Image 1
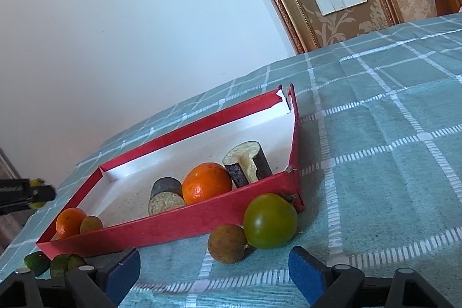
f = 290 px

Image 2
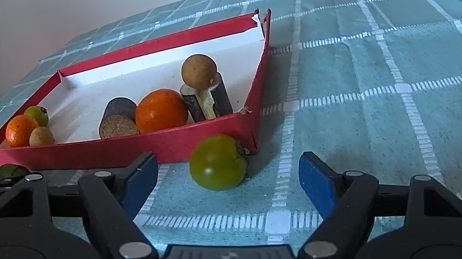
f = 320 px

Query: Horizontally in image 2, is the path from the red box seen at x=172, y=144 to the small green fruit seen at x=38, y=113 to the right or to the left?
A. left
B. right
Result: A
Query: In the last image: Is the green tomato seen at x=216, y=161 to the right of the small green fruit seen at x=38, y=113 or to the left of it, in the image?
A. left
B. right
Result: B
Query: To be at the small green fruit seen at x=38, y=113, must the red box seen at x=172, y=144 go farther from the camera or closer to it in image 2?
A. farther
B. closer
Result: A
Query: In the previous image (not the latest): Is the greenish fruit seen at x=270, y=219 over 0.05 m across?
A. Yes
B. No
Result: B
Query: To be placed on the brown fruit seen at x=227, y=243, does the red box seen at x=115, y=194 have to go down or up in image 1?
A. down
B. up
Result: A
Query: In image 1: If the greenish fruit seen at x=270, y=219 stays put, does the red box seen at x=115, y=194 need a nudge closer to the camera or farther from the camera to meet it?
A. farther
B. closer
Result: B
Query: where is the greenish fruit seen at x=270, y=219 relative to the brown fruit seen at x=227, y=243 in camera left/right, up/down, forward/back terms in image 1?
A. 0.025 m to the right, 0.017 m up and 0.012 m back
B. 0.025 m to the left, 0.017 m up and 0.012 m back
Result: A
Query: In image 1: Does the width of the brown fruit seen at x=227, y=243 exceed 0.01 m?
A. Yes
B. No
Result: A
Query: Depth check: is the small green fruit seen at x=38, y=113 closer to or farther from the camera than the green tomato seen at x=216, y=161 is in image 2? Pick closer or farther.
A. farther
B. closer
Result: A
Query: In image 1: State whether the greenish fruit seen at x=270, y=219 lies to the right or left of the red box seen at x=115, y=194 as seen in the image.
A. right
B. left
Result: A
